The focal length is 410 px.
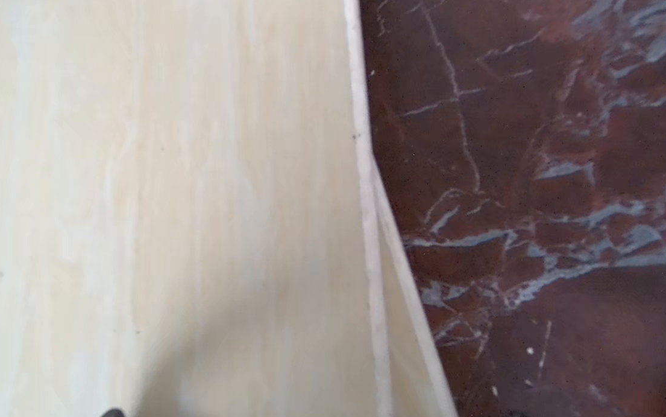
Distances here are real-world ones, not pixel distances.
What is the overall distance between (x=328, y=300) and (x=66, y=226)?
74 millimetres

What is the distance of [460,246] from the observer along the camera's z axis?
5.93 inches

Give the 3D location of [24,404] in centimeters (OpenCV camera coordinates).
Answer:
(-7.9, 4.6, 10.0)

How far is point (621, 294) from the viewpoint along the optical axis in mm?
139

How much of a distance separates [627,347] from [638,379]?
10 millimetres

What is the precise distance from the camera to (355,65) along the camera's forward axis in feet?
0.36

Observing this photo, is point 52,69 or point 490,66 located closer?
point 52,69

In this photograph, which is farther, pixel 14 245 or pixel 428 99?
pixel 428 99

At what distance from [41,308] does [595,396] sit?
0.569 ft

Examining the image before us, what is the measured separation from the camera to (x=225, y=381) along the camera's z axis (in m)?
0.10

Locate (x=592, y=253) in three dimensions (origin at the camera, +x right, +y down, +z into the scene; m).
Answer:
(0.086, 0.013, 0.140)

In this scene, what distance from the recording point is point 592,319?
0.14m

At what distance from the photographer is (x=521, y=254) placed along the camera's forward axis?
0.479 feet

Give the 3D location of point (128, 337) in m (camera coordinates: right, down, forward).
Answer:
(-0.051, 0.030, 0.100)

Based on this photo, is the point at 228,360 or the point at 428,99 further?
the point at 428,99

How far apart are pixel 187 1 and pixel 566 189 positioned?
0.429 feet

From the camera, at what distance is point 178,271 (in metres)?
0.10

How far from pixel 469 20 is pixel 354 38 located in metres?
0.06

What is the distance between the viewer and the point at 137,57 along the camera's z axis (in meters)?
0.11

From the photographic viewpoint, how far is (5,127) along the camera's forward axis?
112 millimetres

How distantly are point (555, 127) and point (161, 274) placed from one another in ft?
0.43
